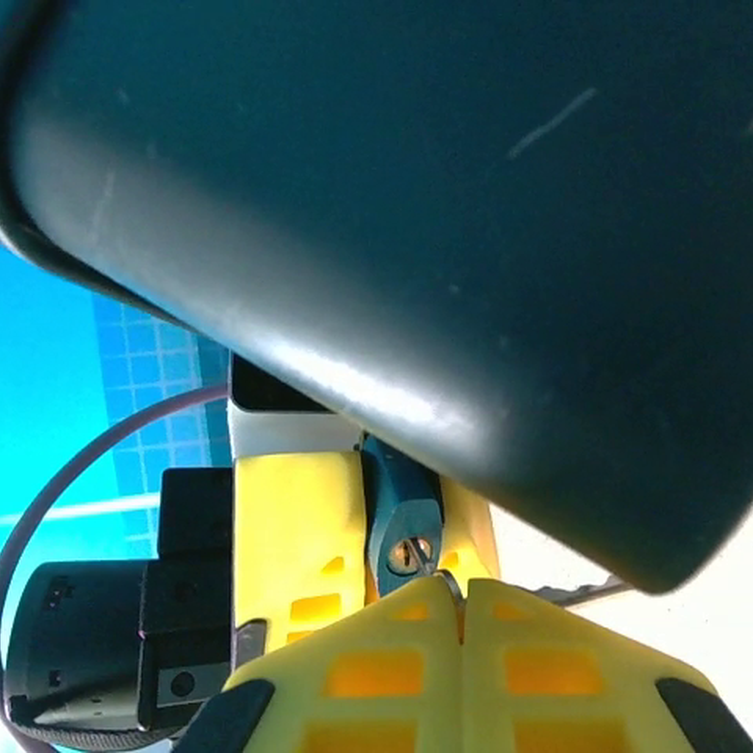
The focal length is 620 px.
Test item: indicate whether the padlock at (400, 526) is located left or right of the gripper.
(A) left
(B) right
A

